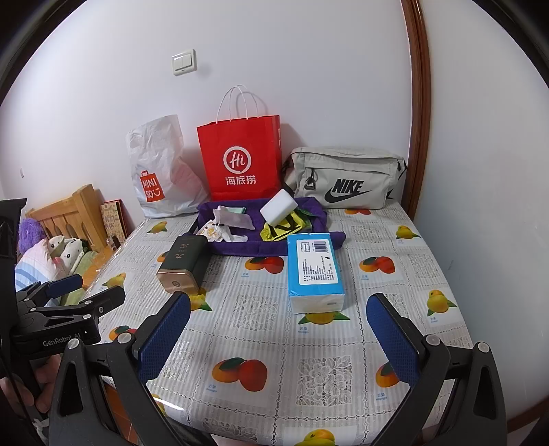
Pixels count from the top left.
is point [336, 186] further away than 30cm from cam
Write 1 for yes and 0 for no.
1
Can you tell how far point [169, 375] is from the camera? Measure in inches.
The estimated depth of point [169, 375] from the camera is 9.7in.
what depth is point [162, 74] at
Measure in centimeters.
The depth of point [162, 74] is 51.3cm.
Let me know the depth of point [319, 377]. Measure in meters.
The z-distance from the camera to point [319, 377] is 0.248m.
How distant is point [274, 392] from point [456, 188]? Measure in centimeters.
The 3D distance between point [456, 188] and point [274, 392] comes to 67.2cm.
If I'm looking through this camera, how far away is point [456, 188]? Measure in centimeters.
Point [456, 188] has a depth from the camera of 44.7cm.
